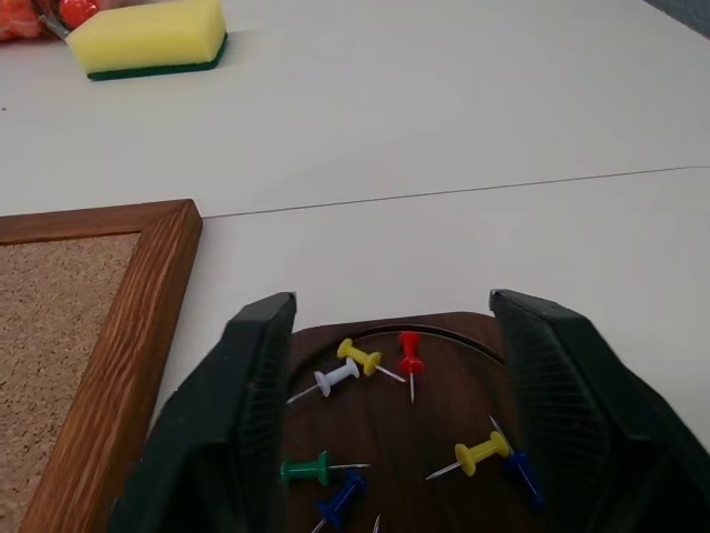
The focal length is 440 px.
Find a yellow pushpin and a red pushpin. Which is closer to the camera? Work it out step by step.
Yellow pushpin: at (467, 455), depth: about 11.7 cm
Red pushpin: at (411, 365), depth: about 14.0 cm
Depths: 11.7 < 14.0
Closer: yellow pushpin
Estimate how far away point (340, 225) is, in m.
0.202
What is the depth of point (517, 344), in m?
0.090
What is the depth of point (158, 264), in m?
0.169
